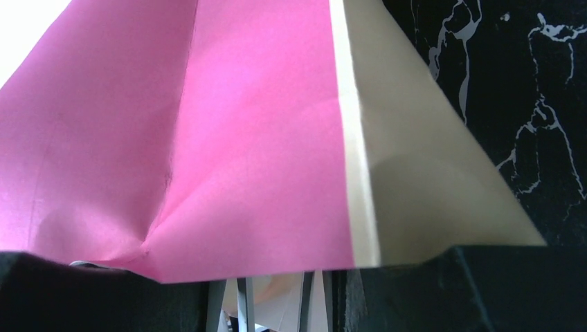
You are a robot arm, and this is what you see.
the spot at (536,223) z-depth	13.9 centimetres
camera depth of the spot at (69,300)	4.1 centimetres
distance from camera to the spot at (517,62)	11.8 centimetres
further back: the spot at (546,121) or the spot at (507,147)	the spot at (507,147)
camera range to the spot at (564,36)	9.8 centimetres
